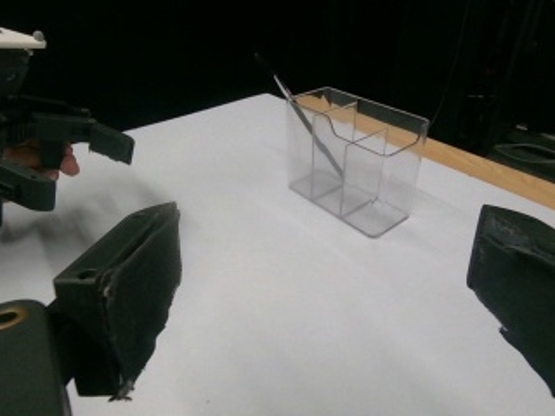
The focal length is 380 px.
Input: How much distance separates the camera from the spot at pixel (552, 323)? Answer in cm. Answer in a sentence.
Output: The estimated depth of the spot at pixel (552, 323) from the camera is 6.7 cm.
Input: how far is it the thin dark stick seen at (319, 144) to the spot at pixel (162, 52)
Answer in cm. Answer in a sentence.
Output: The straight-line distance between the thin dark stick seen at (319, 144) and the spot at pixel (162, 52) is 86.9 cm.
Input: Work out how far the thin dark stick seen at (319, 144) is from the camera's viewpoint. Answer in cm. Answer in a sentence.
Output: The image puts the thin dark stick seen at (319, 144) at a depth of 35.3 cm.
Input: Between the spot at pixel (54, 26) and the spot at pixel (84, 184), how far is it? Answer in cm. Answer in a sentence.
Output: distance from the spot at pixel (84, 184) to the spot at pixel (54, 26) is roughly 63.5 cm
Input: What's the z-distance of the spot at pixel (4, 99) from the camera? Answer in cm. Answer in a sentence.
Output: The z-distance from the camera to the spot at pixel (4, 99) is 28.7 cm.
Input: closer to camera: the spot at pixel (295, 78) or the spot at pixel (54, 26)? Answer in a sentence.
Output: Between the spot at pixel (295, 78) and the spot at pixel (54, 26), the one that comes first in depth is the spot at pixel (54, 26).
